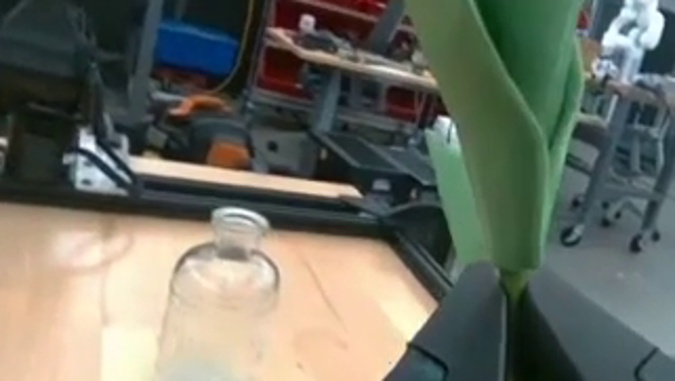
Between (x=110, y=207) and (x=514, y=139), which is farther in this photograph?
(x=110, y=207)

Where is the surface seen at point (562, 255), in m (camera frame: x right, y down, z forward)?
(1.215, 0.353, 3.530)

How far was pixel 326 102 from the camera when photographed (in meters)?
3.399

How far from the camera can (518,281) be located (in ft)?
0.311

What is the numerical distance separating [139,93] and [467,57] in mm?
2775

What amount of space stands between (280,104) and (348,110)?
17.99 inches

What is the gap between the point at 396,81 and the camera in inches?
124.79

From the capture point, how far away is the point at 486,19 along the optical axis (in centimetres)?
8.8

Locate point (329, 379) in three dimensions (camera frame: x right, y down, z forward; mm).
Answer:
(-3, 136, 500)

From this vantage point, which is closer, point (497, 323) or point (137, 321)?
point (497, 323)

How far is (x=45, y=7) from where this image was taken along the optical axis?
626 millimetres

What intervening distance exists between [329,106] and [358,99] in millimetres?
484

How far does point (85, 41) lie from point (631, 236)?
3.917 meters

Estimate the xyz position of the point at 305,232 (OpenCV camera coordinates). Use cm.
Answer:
(-3.0, 4.6, 75.8)

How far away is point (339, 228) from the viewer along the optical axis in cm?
77.3

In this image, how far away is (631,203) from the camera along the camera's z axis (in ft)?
14.120

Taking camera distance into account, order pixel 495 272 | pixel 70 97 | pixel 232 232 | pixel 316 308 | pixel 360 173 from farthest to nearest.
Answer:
1. pixel 360 173
2. pixel 70 97
3. pixel 316 308
4. pixel 232 232
5. pixel 495 272

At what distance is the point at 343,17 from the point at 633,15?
1.688m

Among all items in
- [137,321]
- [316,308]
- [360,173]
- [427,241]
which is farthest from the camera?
[360,173]

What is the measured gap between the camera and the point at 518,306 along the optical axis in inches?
3.50

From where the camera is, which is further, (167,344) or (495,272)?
(167,344)

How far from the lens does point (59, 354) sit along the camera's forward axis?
0.467m

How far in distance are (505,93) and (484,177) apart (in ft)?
0.043
